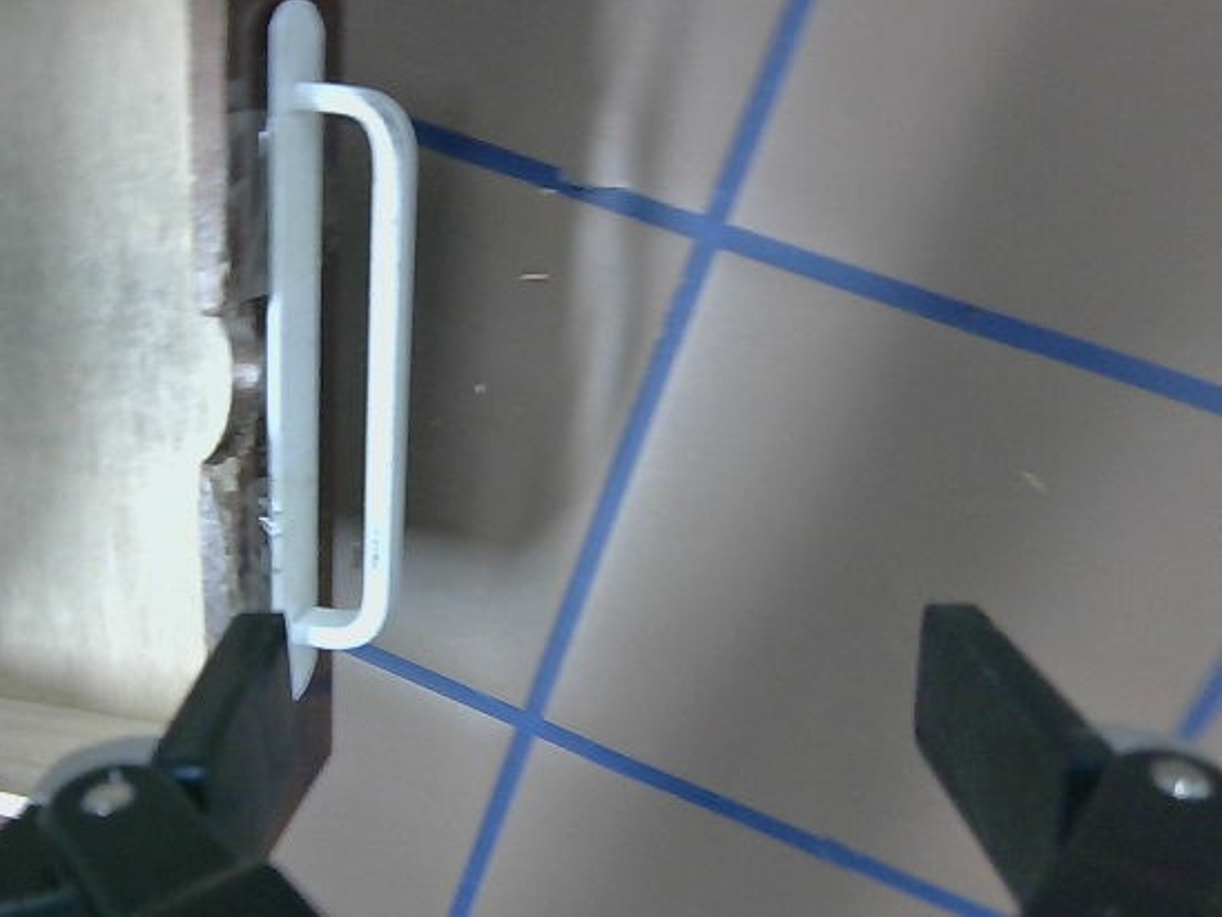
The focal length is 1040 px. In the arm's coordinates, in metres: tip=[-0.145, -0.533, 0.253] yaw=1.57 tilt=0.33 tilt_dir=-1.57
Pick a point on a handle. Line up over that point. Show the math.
Handle: at (302, 97)
Where the gripper would land: (793, 343)
Gap right in the image ≈ -0.111 m
Gap up in the image ≈ 0.087 m
Image right, in the arm's axes = (cos(yaw), sin(yaw)) = (cos(1.57), sin(1.57)) = (0.001, 1.000)
Image up, in the arm's axes = (-sin(yaw), cos(yaw)) = (-1.000, 0.001)
Move = gap right × image right + gap up × image up = -0.111 × (0.001, 1.000) + 0.087 × (-1.000, 0.001) = (-0.087, -0.111) m
Goal = tip + move = (-0.145, -0.533) + (-0.087, -0.111) = (-0.232, -0.644) m
Distance to move = √((-0.087)² + (-0.111)²) = 0.141 m
Lined up to begin with (within 0.02 m)? 0.141 ≥ 0.02, so no
